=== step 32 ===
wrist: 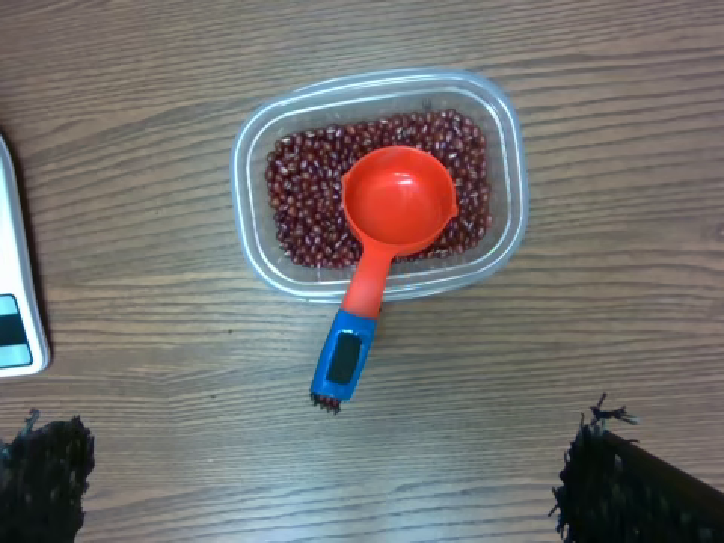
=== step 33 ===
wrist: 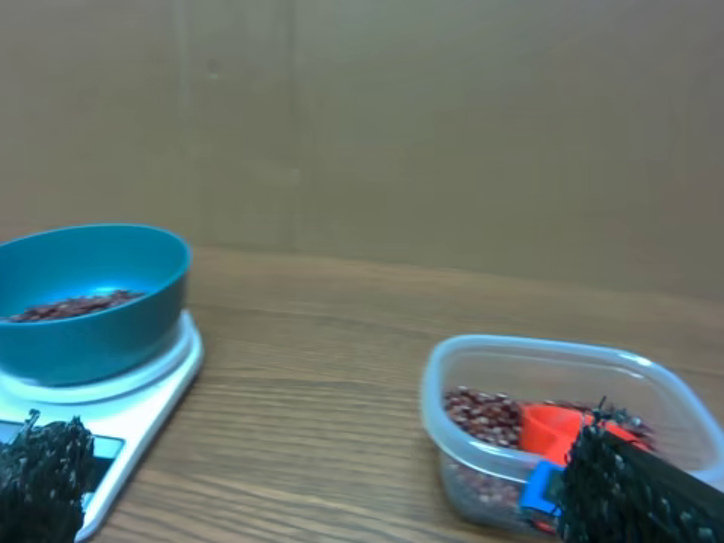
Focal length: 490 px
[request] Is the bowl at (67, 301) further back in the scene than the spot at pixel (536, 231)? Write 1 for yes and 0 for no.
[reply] 0
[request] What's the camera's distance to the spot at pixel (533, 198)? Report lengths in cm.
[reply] 57.6 centimeters.
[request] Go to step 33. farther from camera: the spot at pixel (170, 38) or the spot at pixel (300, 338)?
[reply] The spot at pixel (170, 38).
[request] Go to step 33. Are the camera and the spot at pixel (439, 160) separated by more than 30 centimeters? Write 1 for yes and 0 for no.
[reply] 1
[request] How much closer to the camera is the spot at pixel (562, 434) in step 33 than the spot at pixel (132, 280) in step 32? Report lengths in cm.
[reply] 8.2 centimeters.
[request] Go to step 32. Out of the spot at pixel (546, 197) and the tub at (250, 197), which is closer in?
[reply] The tub at (250, 197).
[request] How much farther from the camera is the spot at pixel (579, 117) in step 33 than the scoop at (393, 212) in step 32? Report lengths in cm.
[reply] 25.2 centimeters.
